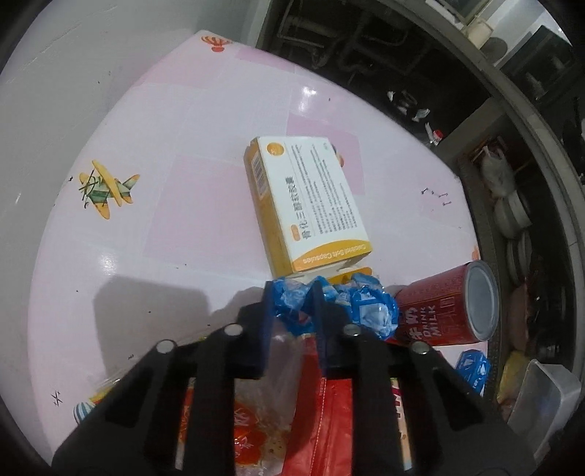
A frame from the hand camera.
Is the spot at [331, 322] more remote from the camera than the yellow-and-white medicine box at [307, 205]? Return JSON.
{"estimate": false}

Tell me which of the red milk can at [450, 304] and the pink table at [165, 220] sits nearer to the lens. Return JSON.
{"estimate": "red milk can"}

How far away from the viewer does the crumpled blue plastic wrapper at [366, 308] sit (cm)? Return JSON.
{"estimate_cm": 12.4}

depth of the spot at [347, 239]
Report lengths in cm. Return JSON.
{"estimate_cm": 16.9}

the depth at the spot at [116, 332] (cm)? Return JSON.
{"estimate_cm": 11.1}

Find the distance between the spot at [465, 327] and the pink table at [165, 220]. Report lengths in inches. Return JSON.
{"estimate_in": 9.2}

